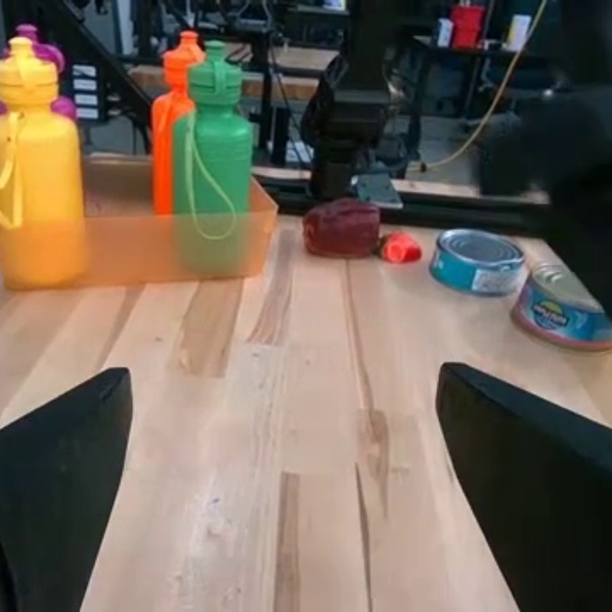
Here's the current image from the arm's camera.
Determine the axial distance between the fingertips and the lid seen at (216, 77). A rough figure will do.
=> about 40 centimetres
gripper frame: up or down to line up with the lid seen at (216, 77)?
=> up
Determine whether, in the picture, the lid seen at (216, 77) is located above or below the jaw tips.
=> above
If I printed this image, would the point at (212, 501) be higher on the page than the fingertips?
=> no
